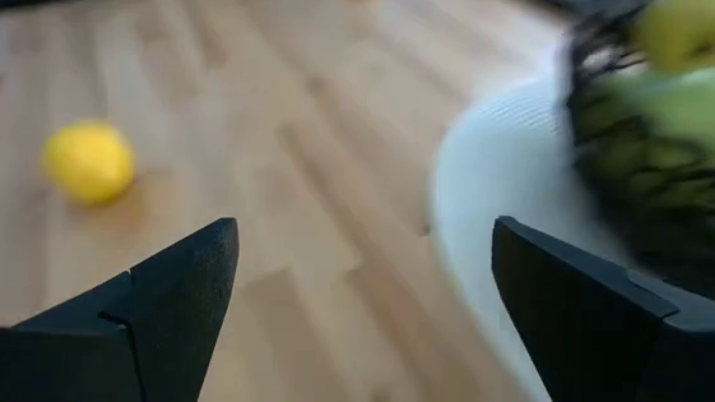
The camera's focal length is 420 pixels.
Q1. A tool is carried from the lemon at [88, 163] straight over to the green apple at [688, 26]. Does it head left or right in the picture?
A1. right

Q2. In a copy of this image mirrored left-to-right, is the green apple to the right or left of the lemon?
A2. left

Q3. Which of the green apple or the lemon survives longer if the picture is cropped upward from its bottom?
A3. the green apple

